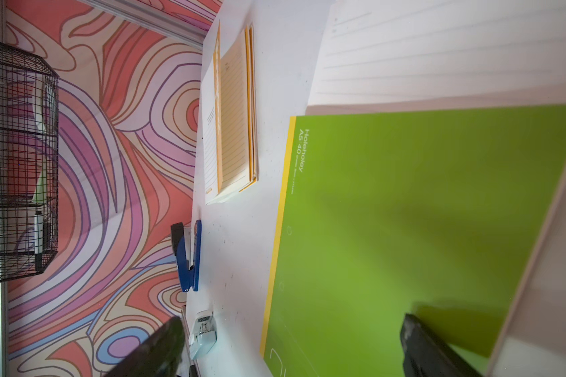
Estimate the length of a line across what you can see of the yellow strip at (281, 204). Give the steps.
Real size ≈ 23.1 cm
Edge pixels: (262, 357), (293, 116)
Apparent size = √((293 − 262)² + (357 − 116)²) = 243 px
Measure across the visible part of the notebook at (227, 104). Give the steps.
Real size ≈ 22.1 cm
Edge pixels: (226, 52), (231, 196)
Apparent size = √((231 − 226)² + (196 − 52)²) = 144 px
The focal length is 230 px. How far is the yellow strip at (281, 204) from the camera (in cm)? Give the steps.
Depth = focal length × real size ÷ apparent size = 230 × 23.1 ÷ 243 = 21.9 cm
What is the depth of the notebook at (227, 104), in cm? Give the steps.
Depth = focal length × real size ÷ apparent size = 230 × 22.1 ÷ 144 = 35.3 cm
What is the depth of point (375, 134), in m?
0.13
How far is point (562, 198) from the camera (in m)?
0.07
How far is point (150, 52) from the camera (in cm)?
58.2
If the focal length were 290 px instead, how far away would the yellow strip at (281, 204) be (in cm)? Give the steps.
Depth = focal length × real size ÷ apparent size = 290 × 23.1 ÷ 243 = 27.6 cm
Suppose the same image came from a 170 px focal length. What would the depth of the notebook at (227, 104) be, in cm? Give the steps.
Depth = focal length × real size ÷ apparent size = 170 × 22.1 ÷ 144 = 26.1 cm
